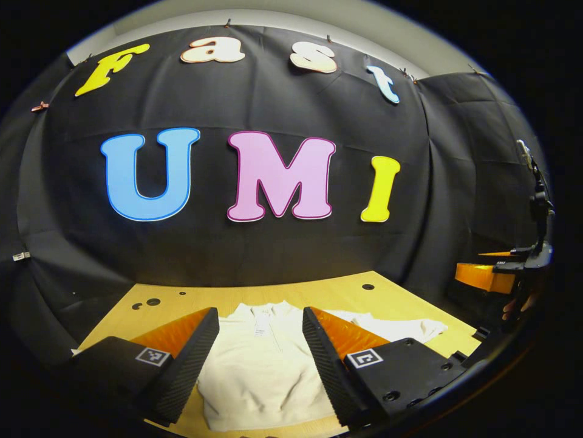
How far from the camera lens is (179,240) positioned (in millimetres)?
558

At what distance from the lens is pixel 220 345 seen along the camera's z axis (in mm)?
352

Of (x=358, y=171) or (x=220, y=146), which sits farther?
(x=358, y=171)

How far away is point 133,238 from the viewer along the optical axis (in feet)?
1.63

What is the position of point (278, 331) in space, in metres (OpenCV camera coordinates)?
(-0.023, 0.343, 0.442)

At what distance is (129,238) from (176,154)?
1.209 ft

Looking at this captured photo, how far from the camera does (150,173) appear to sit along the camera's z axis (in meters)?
0.45

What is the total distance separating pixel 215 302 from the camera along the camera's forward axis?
0.57 m

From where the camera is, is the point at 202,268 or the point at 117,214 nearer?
the point at 117,214

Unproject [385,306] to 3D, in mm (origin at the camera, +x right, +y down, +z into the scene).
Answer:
(333, 327, 547)

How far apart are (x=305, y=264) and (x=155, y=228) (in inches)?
22.17

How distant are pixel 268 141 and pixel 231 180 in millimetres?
174

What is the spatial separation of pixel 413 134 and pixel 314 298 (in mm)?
901

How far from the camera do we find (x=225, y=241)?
1.992 ft

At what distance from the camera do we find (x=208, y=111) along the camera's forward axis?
456 millimetres

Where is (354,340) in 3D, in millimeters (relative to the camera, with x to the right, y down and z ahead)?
(41, 81, 90)

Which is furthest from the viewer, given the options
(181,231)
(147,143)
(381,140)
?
(381,140)

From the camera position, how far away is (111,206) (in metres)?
0.43

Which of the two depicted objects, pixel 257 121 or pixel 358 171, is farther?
pixel 358 171

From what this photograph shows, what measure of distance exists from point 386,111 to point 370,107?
9.5cm

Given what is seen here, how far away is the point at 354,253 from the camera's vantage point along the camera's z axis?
2.579 feet

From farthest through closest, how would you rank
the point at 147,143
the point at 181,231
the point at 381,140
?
the point at 381,140, the point at 181,231, the point at 147,143

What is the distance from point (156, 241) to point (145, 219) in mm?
99
